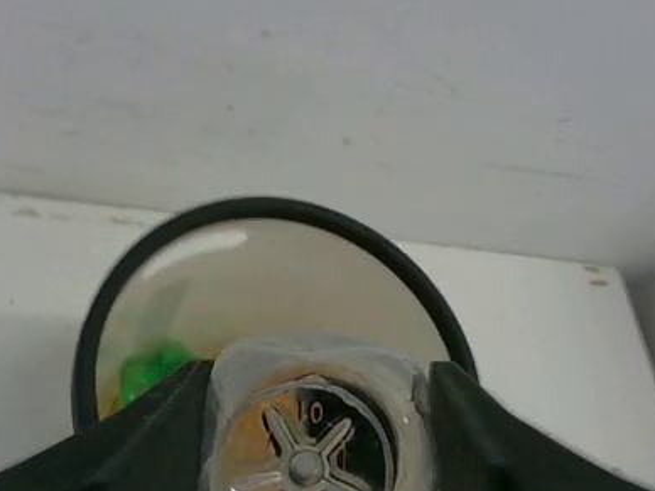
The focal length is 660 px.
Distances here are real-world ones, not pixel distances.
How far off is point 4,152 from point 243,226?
0.270m

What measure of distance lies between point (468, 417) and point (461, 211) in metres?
0.570

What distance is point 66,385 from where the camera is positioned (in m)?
0.478

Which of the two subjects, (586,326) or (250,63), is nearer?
(250,63)

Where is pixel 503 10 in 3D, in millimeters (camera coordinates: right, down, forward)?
(118, -156, 449)

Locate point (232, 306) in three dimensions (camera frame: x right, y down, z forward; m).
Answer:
(-0.054, 0.035, 0.377)

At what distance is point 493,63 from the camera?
489 mm

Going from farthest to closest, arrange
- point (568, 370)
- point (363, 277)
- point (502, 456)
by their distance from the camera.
point (568, 370) > point (363, 277) > point (502, 456)

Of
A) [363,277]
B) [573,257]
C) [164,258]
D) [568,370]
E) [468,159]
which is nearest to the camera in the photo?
[164,258]

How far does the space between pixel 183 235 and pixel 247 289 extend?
0.072 m

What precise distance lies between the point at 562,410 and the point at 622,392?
0.335ft

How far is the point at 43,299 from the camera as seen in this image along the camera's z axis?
19.82 inches

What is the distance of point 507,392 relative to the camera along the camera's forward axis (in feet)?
2.135

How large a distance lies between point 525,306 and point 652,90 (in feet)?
0.895

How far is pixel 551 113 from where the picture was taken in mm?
548

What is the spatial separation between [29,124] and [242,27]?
17.1cm

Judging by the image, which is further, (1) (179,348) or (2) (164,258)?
(1) (179,348)

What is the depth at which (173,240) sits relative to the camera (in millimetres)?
300

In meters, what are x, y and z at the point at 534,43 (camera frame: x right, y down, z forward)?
(0.148, -0.144, 0.478)

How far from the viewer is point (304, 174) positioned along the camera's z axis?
57.2cm

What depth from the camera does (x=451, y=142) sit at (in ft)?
1.848

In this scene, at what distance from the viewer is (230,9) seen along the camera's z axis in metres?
0.420

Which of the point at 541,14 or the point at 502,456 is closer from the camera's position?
the point at 502,456
